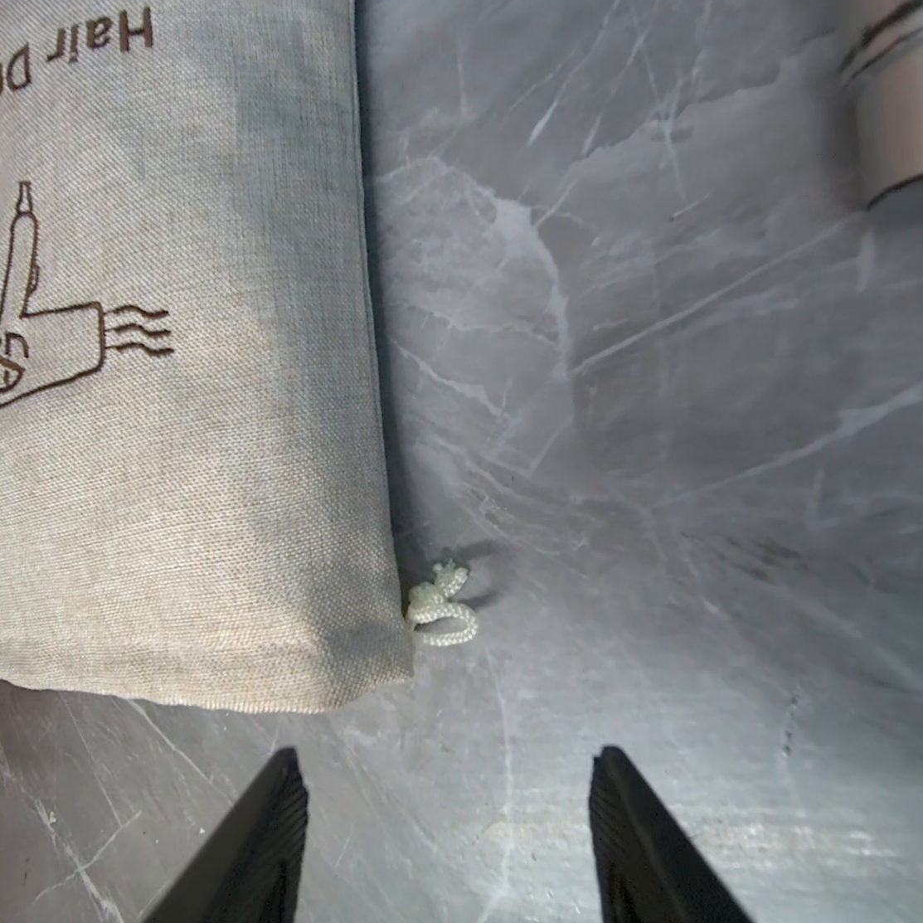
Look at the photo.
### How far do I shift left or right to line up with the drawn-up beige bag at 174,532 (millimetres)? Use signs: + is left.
73

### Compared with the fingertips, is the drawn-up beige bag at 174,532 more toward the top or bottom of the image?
Top

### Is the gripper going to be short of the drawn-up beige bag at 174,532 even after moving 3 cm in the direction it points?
Yes

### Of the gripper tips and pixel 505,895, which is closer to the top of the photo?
The gripper tips

